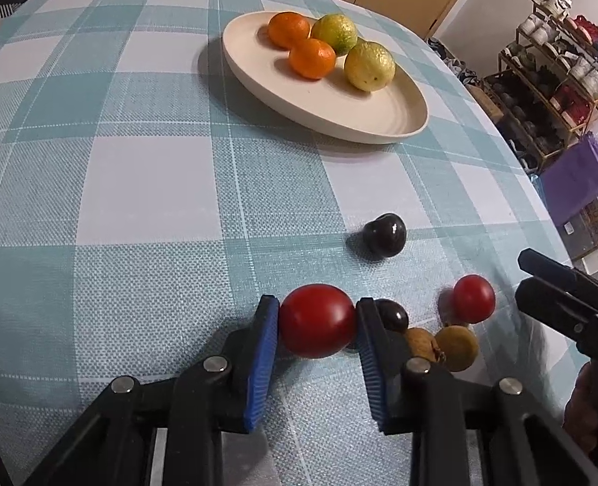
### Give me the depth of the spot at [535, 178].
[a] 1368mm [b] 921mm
b

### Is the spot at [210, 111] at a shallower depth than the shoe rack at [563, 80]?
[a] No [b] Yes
b

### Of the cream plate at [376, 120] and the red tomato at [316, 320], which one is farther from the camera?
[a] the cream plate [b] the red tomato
a

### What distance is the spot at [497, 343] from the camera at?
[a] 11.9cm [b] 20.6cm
b

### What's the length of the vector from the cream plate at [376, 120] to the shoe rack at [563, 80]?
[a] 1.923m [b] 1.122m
a

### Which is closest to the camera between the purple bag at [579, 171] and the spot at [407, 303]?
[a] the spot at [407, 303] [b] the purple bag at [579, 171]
a

